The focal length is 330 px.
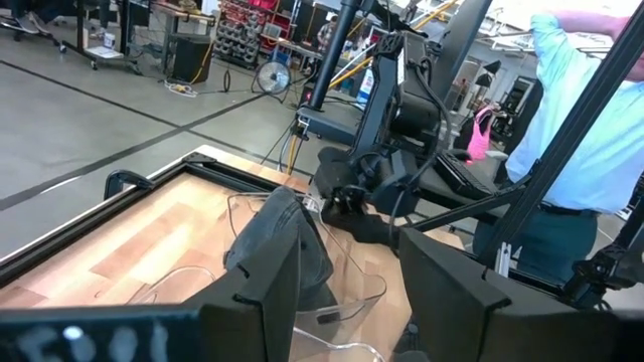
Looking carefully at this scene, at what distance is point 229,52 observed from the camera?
495.9 cm

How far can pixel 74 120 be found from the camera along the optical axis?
2658mm

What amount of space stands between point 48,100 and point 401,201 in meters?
3.552

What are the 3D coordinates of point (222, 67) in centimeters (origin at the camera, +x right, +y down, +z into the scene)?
(-167.3, -191.0, 532.5)

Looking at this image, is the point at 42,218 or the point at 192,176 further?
the point at 42,218

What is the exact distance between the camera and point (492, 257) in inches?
28.77

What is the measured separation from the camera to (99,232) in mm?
508

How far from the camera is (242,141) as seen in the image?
334.6 cm

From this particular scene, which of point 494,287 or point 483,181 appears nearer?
point 494,287

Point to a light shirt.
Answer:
(616, 146)

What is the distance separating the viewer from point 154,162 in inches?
97.21

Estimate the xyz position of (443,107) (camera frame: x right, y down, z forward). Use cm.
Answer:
(16.6, -10.8, 45.7)

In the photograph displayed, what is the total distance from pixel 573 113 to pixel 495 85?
389.2 cm

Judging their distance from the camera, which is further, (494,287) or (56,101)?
(56,101)

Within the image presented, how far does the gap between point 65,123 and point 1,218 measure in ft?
4.169

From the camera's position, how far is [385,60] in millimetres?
630

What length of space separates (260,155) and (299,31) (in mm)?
2370

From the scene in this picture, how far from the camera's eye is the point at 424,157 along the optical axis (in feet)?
1.512
